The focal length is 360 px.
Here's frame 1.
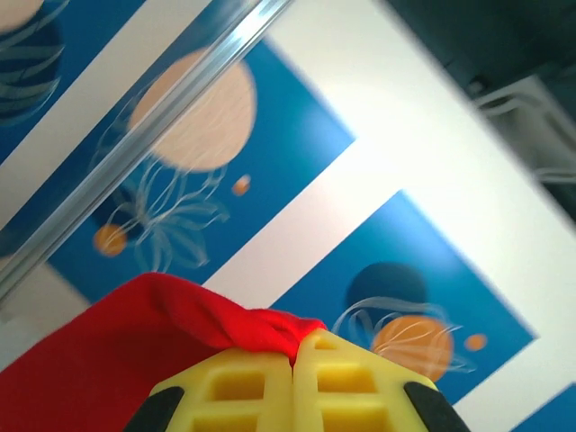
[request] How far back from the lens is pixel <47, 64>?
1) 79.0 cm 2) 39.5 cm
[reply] 2
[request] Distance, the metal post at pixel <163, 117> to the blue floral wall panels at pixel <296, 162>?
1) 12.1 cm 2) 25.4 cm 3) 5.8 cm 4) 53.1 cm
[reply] 2
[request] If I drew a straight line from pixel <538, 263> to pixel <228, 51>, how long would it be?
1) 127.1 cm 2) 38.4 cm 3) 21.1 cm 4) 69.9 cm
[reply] 4
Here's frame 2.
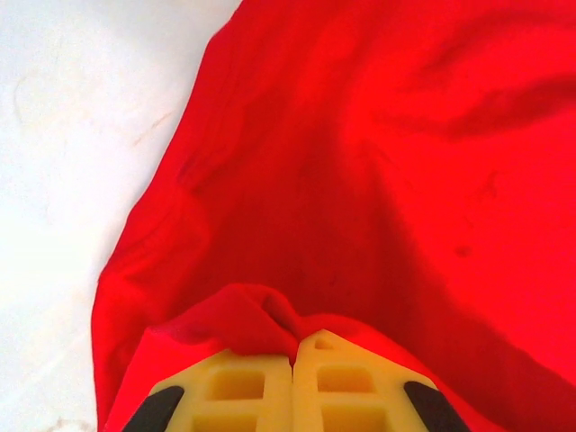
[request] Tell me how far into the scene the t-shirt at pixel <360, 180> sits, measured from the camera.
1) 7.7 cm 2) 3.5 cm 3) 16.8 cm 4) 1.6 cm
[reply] 3
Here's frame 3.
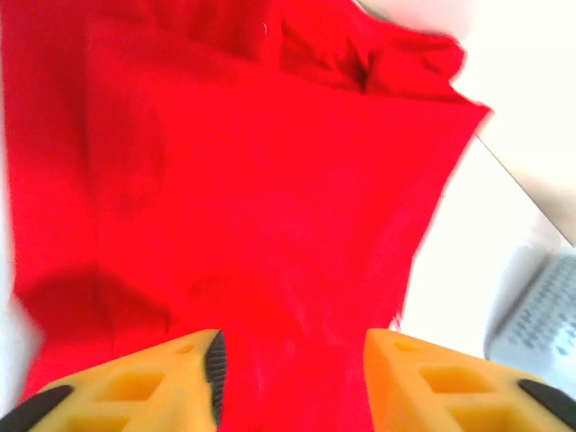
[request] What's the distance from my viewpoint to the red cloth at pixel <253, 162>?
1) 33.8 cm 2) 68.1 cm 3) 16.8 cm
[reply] 3
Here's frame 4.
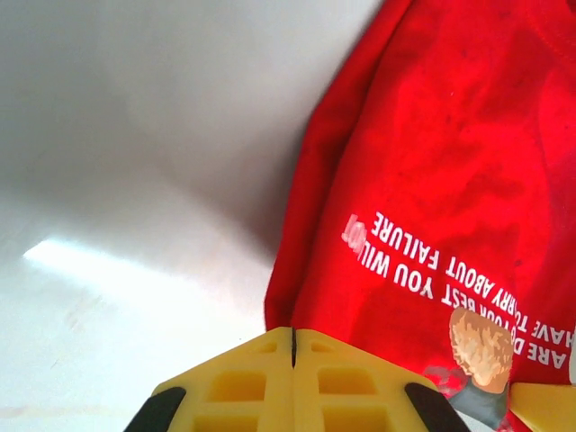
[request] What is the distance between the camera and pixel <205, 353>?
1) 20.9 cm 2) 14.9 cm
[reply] 2
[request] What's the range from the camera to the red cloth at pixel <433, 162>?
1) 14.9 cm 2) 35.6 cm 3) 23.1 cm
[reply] 1
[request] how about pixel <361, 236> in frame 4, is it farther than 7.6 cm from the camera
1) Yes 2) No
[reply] 1
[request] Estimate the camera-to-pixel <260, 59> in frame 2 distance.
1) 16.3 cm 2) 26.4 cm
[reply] 1
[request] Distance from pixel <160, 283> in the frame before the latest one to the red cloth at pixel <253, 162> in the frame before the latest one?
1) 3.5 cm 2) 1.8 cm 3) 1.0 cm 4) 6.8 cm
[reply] 4
